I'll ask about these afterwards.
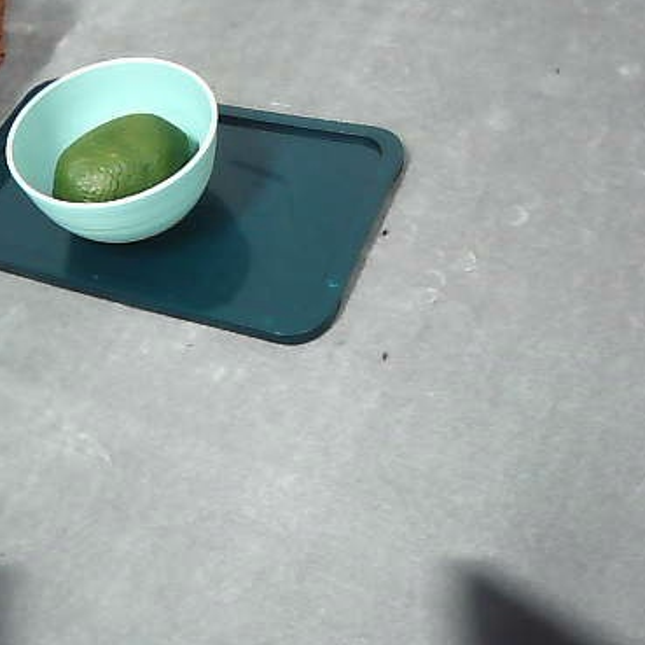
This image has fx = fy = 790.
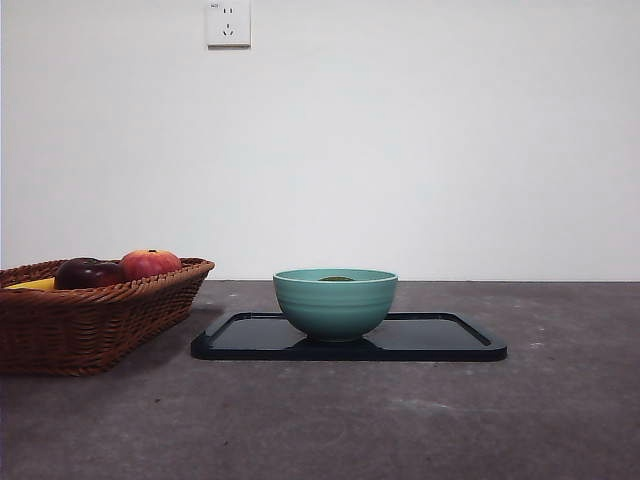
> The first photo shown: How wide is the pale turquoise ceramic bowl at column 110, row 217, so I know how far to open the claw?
0.116 meters.
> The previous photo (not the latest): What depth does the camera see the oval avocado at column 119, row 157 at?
0.437 meters.
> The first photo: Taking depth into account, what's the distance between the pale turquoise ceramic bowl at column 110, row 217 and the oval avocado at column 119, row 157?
0.046 meters.
